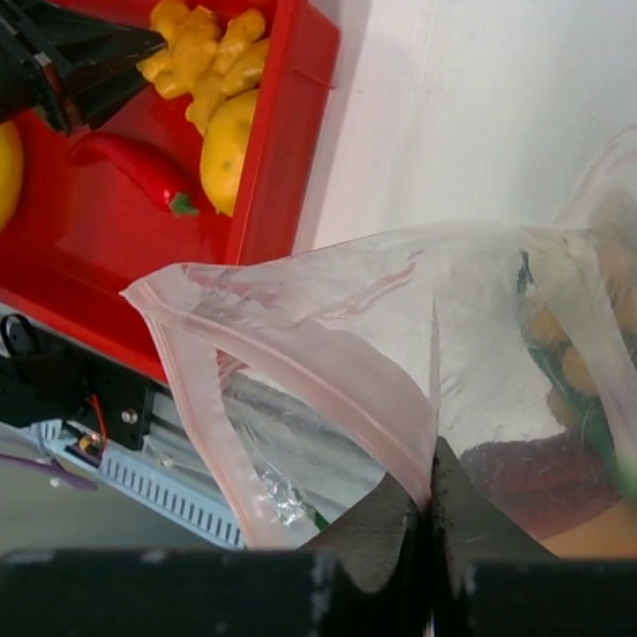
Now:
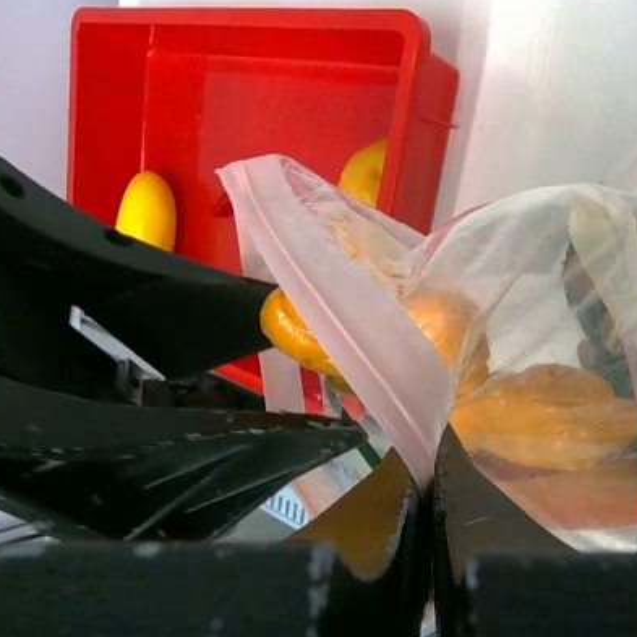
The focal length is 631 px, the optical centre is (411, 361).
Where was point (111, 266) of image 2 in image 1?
moved
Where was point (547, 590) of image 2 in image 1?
on the gripper
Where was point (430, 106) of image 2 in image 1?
[307, 61]
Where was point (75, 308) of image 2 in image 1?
out of view
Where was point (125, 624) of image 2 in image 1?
on the gripper
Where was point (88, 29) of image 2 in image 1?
out of view
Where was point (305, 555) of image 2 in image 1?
on the gripper
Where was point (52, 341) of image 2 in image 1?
moved
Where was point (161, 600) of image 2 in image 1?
on the gripper
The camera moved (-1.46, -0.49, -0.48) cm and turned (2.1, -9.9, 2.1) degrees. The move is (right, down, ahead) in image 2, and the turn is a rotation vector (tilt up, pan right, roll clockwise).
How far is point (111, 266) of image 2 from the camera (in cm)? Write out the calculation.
Match in image 1: it moved, so can't triangulate
Depth by eye ≈ 20.6 cm
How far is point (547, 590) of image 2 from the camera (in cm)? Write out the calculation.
Match in image 1: it moves with the camera, so can't triangulate
Depth by eye ≈ 3.8 cm
